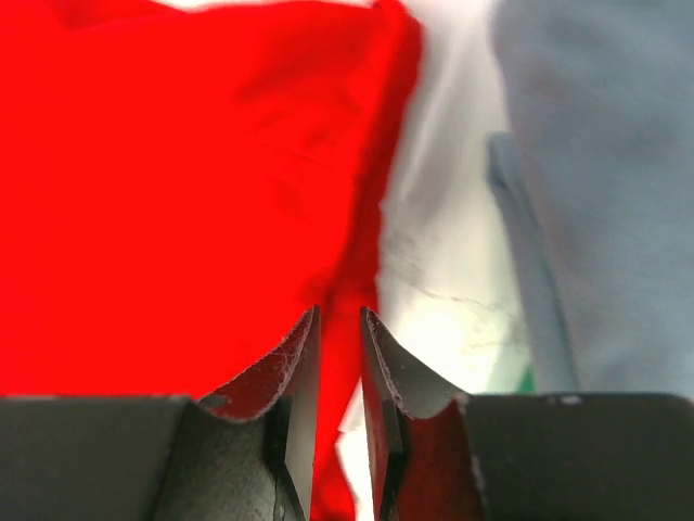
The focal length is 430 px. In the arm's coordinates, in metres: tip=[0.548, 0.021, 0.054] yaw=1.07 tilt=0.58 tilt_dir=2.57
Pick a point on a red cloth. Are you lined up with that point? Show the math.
Red cloth: pixel (196, 157)
Going straight down, the gripper lands at: (337, 294)
Offset right in the picture ≈ -0.051 m
Offset up in the picture ≈ 0.055 m
Picture right, in the arm's axes = (cos(yaw), sin(yaw)) = (cos(1.07), sin(1.07)) = (0.480, 0.877)
Picture up, in the arm's axes = (-sin(yaw), cos(yaw)) = (-0.877, 0.480)
Move = offset right × picture right + offset up × picture up = -0.051 × (0.480, 0.877) + 0.055 × (-0.877, 0.480) = (-0.073, -0.018) m
Goal = tip + move = (0.548, 0.021) + (-0.073, -0.018) = (0.475, 0.003) m
Length of the move = √((-0.073)² + (-0.018)²) = 0.075 m
Lined up (within 0.02 m)? 0.075 ≥ 0.02, so no
